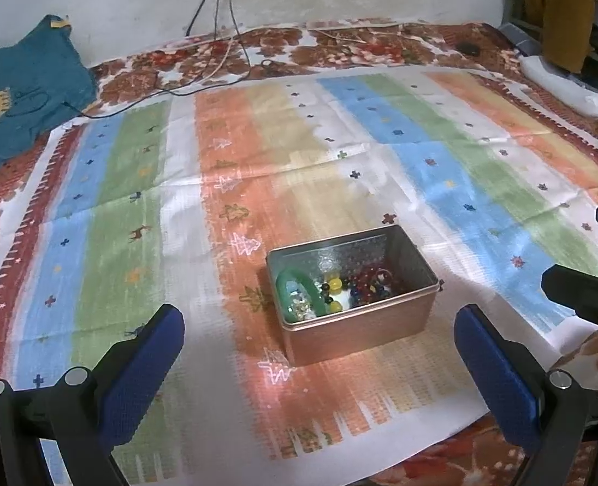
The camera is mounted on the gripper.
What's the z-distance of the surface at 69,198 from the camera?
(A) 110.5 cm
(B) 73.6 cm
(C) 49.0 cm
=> C
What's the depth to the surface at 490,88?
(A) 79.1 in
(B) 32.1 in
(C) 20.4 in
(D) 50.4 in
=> B
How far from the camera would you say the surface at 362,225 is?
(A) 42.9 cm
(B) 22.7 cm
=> A
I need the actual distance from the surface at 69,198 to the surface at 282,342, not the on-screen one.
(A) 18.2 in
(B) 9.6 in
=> A
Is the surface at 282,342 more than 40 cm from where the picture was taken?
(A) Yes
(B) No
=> B
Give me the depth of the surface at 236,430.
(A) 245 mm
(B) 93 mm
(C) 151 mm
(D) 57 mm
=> A
